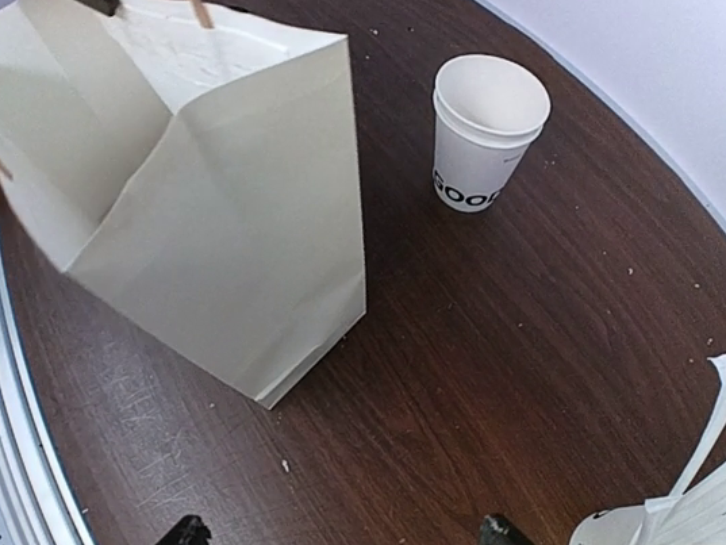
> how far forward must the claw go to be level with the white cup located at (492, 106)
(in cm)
30.7 centimetres.
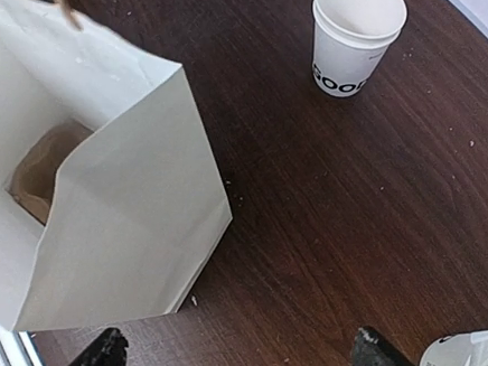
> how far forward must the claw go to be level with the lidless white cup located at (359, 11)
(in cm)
31.4 centimetres.
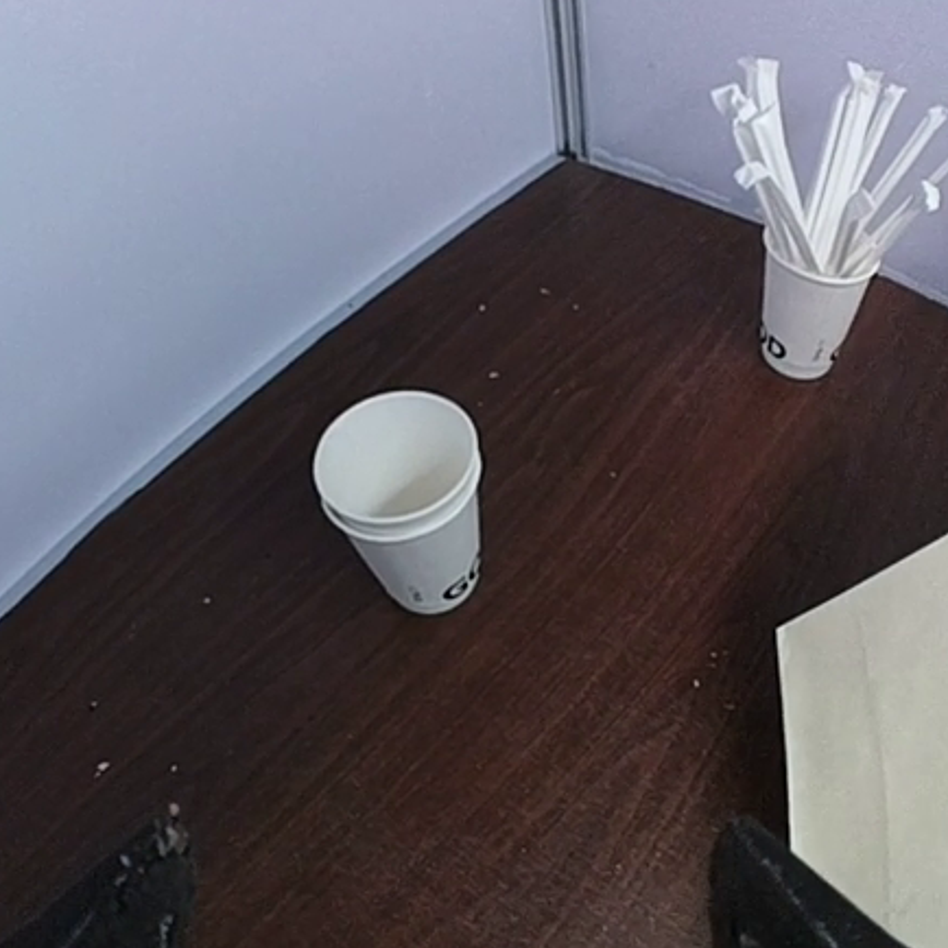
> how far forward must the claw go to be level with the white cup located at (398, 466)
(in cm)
32.2 centimetres.
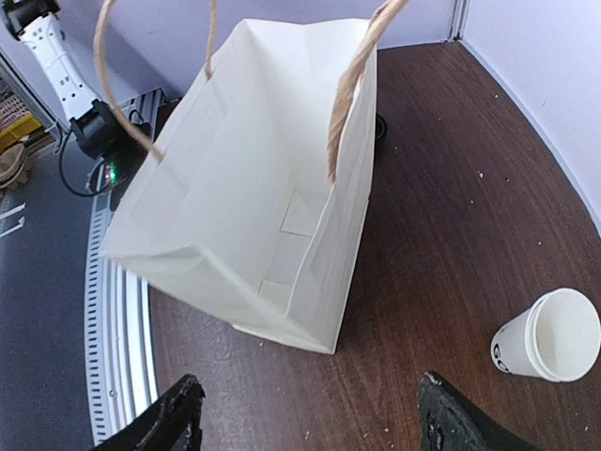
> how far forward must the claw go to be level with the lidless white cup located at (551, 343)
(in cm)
9.1 centimetres.
